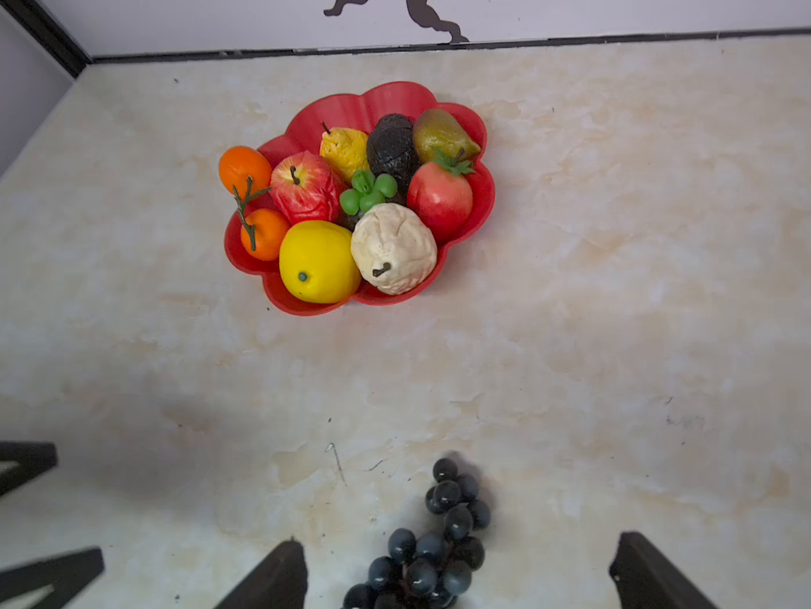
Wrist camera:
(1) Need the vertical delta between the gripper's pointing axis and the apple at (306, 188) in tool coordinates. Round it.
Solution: 4 cm up
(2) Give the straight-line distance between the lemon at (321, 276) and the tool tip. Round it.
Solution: 25 cm
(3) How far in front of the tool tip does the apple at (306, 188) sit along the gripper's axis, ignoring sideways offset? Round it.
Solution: 30 cm
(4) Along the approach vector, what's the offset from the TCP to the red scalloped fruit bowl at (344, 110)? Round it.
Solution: 41 cm
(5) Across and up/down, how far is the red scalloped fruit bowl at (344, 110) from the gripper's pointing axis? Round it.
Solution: 13 cm left, then 10 cm up
